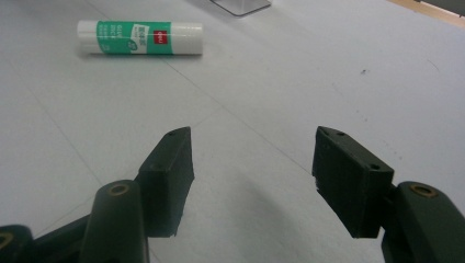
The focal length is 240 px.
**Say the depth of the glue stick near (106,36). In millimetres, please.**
184mm

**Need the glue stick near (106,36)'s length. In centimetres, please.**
9.5cm

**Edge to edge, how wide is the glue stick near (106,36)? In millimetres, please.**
23mm

